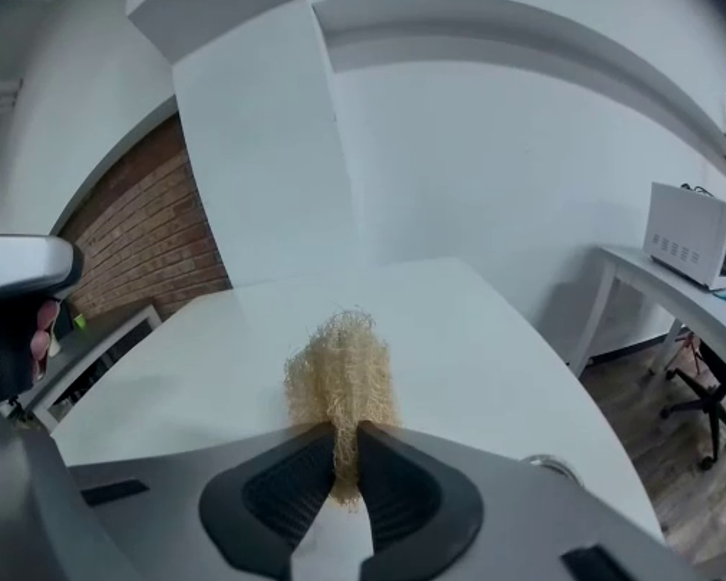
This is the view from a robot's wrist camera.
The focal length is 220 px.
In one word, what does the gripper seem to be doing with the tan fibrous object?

Holding

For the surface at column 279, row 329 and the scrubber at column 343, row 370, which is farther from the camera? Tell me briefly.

My answer is the surface at column 279, row 329.

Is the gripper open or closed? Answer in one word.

Closed

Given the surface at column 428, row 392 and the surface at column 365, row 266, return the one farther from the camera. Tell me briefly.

That would be the surface at column 365, row 266.

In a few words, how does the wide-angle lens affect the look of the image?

Strong fisheye distortion, with curved edges

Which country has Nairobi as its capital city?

Kenya

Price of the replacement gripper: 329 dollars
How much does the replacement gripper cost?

The replacement gripper costs 329 dollars.

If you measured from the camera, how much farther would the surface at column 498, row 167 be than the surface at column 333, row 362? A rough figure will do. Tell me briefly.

The surface at column 498, row 167 is 18 inches farther back.

